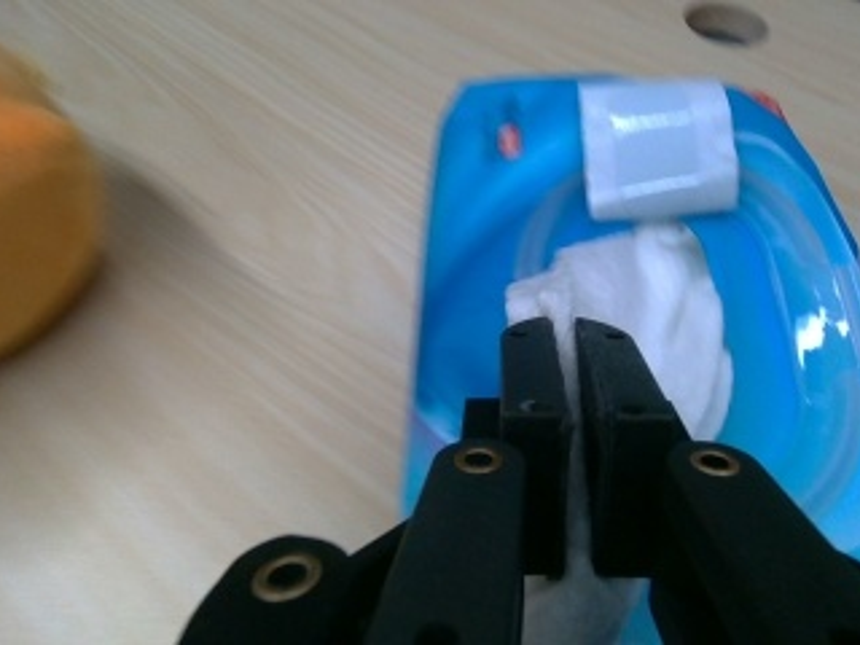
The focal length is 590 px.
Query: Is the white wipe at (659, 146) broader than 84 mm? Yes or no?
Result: no
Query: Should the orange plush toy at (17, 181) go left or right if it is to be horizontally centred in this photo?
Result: right
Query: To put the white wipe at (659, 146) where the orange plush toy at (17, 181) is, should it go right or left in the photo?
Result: left
